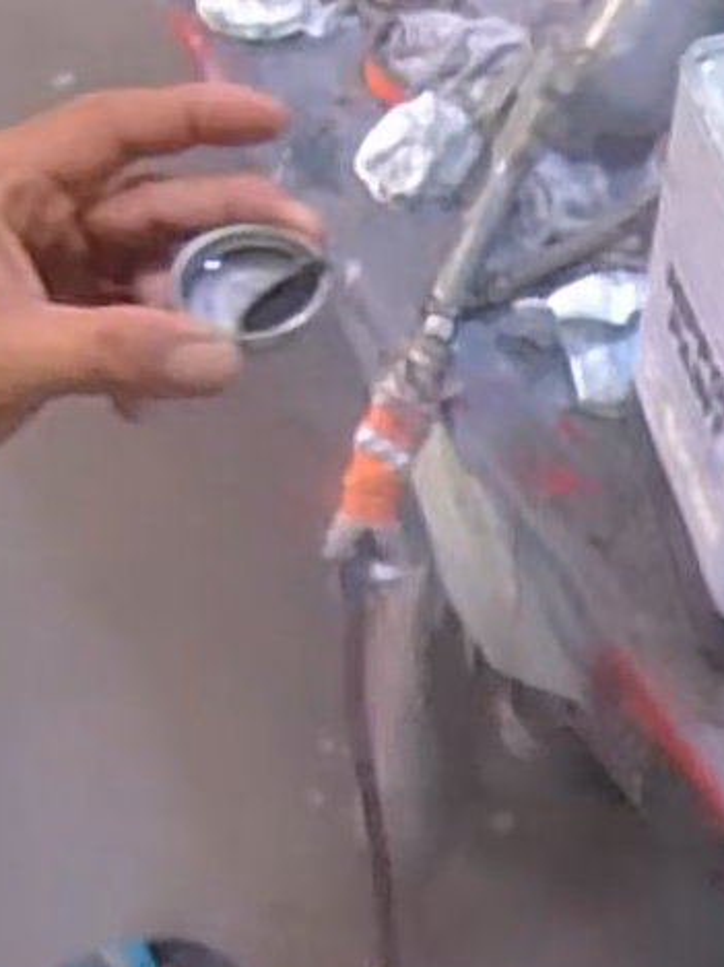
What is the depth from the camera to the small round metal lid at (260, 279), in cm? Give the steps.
Edge pixels: (171, 286), (331, 286)
Real span across the line of sight ≈ 4.2 cm
Apparent span = 331 − 171 = 160 px
Focal length ≈ 1470 px
Depth = focal length × real span ÷ apparent span = 1470 × 4.2 ÷ 160 = 38.6 cm
